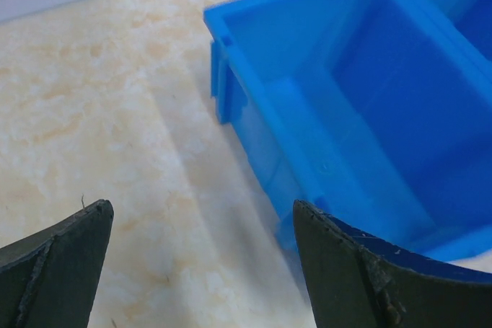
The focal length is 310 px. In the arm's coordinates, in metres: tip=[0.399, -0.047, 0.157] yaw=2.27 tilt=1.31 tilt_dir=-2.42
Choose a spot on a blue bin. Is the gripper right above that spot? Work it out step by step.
Blue bin: at (356, 77)
Going straight down, the gripper lands at: (211, 257)
Error right in the picture ≈ 0.147 m
Error up in the picture ≈ 0.167 m
Picture right, in the arm's axes = (cos(yaw), sin(yaw)) = (cos(2.27), sin(2.27)) = (-0.644, 0.765)
Picture up, in the arm's axes = (-sin(yaw), cos(yaw)) = (-0.765, -0.644)
Move = error right × picture right + error up × picture up = 0.147 × (-0.644, 0.765) + 0.167 × (-0.765, -0.644) = (-0.222, 0.005) m
Target = tip + move = (0.399, -0.047) + (-0.222, 0.005) = (0.177, -0.042) m
Length of the move = √((-0.222)² + 0.005²) = 0.222 m
Lined up (within 0.02 m)? 0.222 ≥ 0.02, so no
